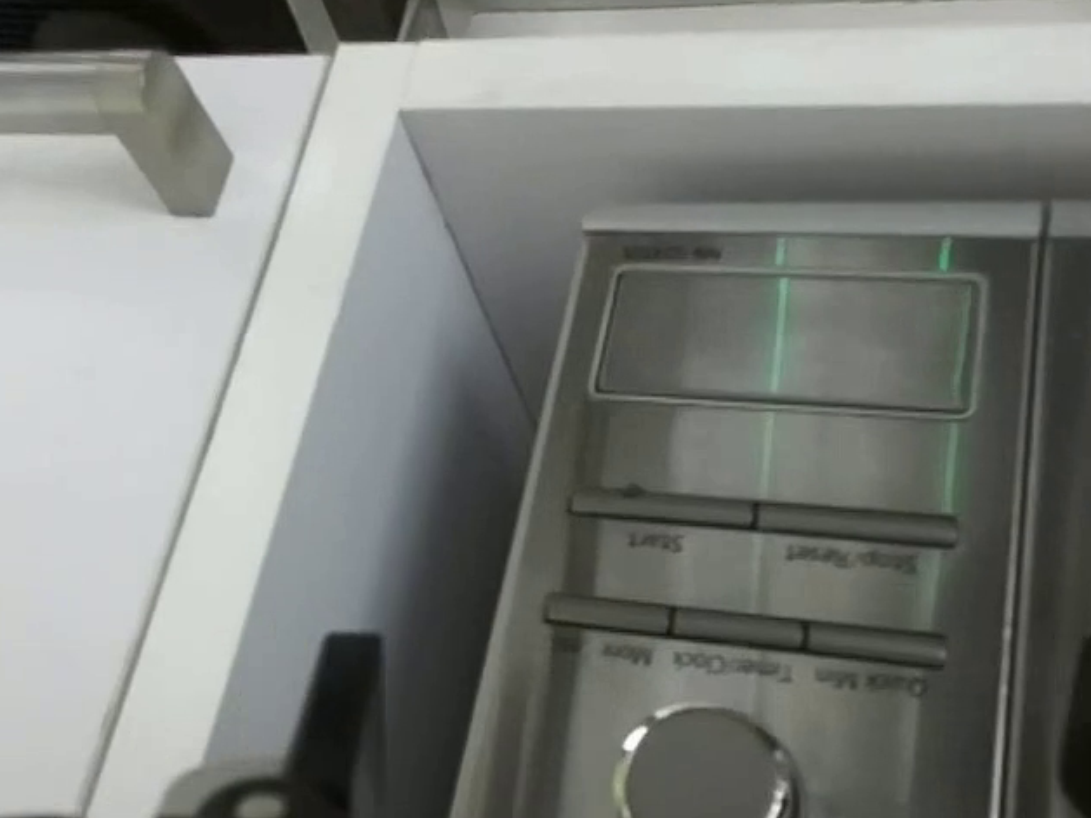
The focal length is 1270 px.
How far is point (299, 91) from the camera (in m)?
0.290
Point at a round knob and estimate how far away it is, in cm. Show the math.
Position in the image: (706, 792)
Endpoints: (612, 799), (800, 799)
Apparent size = 800 − 612 = 188 px
Actual size ≈ 2.9 cm
Depth = focal length × actual size ÷ apparent size = 1270 × 2.9 ÷ 188 = 19.6 cm
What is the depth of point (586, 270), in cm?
26.5
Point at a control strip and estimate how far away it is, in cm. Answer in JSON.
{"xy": [730, 573], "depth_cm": 23.0}
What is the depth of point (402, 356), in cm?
29.6
